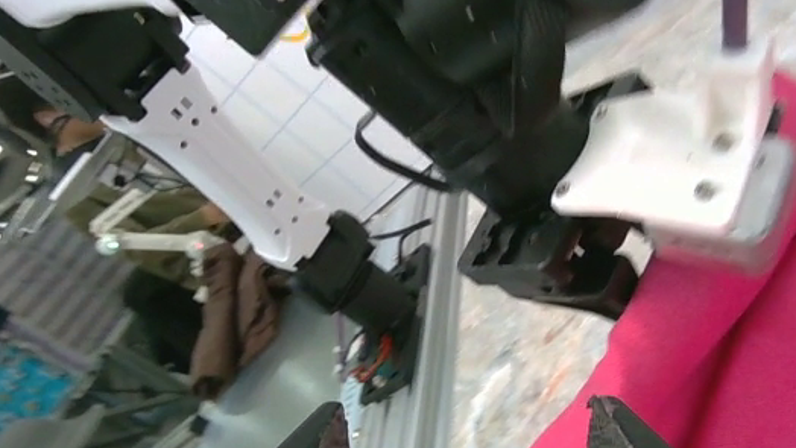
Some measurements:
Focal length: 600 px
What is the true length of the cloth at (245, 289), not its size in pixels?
8.8 in
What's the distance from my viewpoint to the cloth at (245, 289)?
38.7 in
